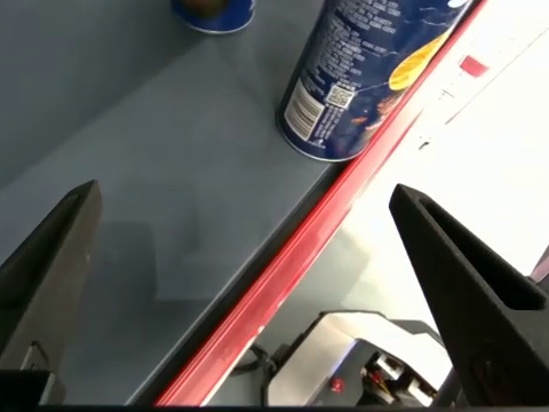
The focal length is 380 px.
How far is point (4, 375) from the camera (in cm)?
6.4
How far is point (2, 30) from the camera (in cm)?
27.2
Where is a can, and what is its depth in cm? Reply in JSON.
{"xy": [376, 39], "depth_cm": 16.7}
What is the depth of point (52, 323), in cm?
8.8
